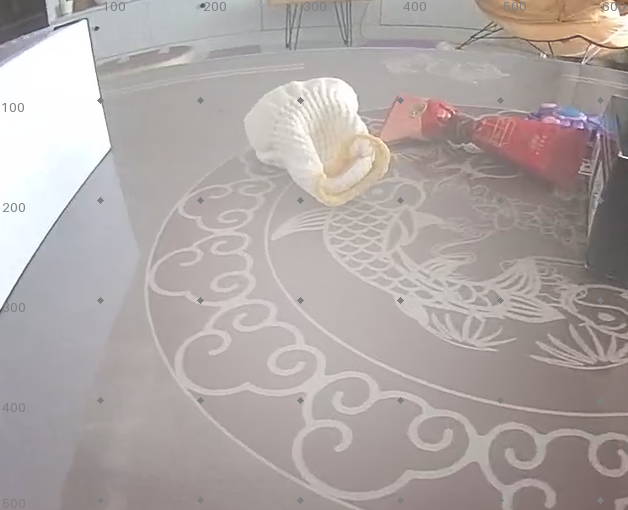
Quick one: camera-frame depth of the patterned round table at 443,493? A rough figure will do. Its depth is about 13 centimetres.
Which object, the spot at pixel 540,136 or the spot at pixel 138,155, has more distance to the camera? Probably the spot at pixel 138,155.
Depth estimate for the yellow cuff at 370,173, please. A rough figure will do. The depth is 24 centimetres.
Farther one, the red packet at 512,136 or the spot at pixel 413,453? It's the red packet at 512,136.
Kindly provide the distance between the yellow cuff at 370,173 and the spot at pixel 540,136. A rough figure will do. Estimated: 10 centimetres.
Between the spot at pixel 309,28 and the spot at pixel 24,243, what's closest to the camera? I'd say the spot at pixel 24,243.
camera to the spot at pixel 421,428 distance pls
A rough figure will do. That's 15 centimetres.
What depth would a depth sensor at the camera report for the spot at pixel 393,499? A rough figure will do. The camera is 13 centimetres from the spot at pixel 393,499.
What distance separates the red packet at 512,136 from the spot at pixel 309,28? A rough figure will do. I get 253 centimetres.
